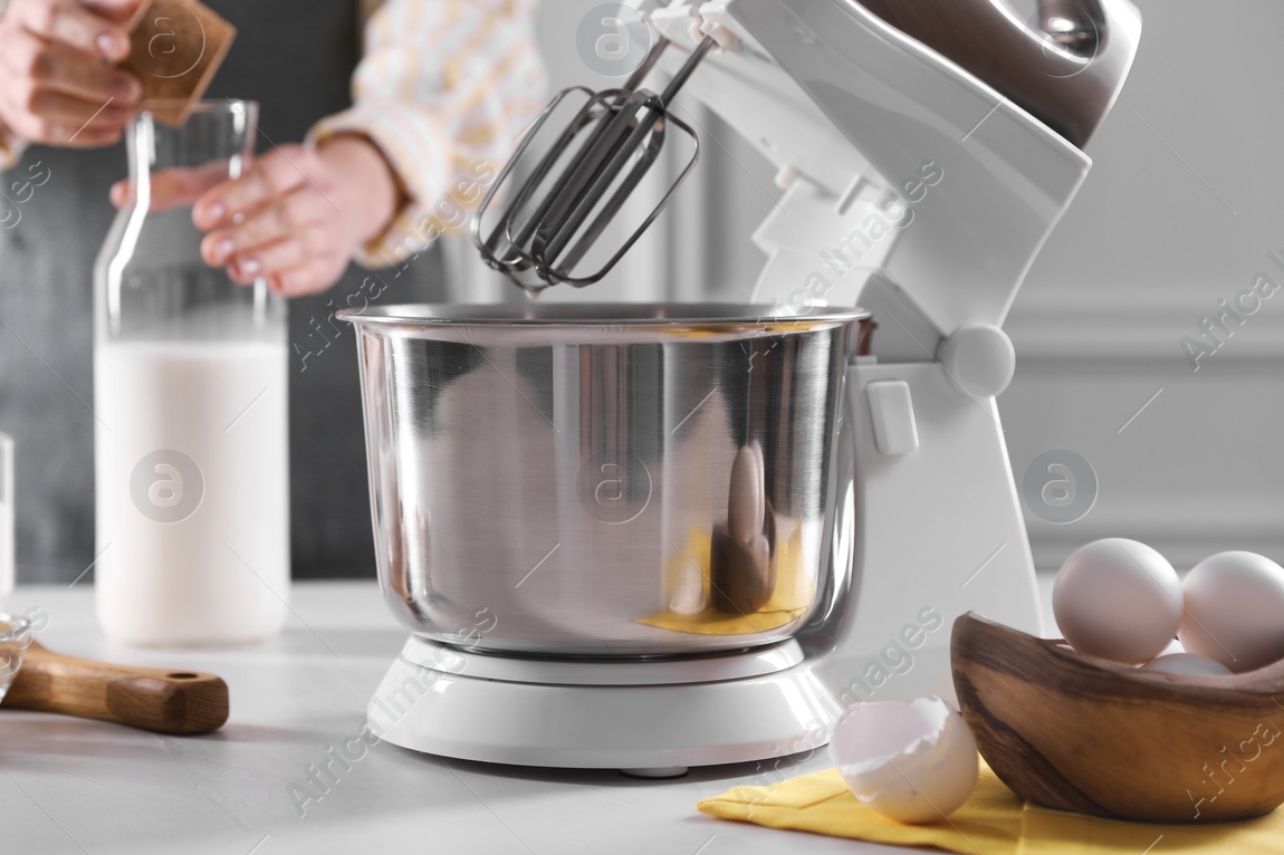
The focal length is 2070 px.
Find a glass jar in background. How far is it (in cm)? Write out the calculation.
Location: (190, 404)
Edges: (179, 105), (194, 641)
Apparent span = sqrt((194 - 179)**2 + (641 - 105)**2) = 536 px
Physical span ~ 26.7 cm
Distance = focal length * physical span / apparent span = 2070 * 26.7 / 536 = 103.1 cm
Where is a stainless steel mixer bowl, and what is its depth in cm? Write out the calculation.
Location: (610, 472)
Edges: (370, 466), (849, 480)
Apparent span = sqrt((849 - 370)**2 + (480 - 466)**2) = 479 px
Physical span ~ 17.8 cm
Distance = focal length * physical span / apparent span = 2070 * 17.8 / 479 = 76.9 cm
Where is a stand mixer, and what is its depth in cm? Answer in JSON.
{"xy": [837, 297], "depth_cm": 87.9}
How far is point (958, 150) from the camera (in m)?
0.829
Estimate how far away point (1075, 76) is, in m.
0.839
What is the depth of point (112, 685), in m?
0.868
